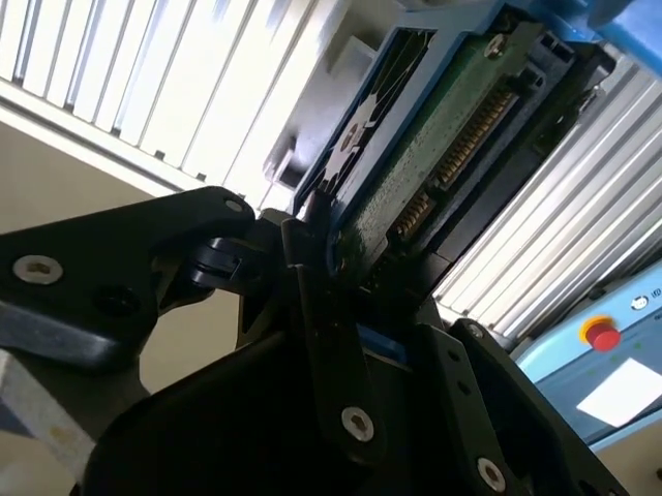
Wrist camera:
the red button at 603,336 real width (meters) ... 0.029
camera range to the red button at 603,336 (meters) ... 0.404
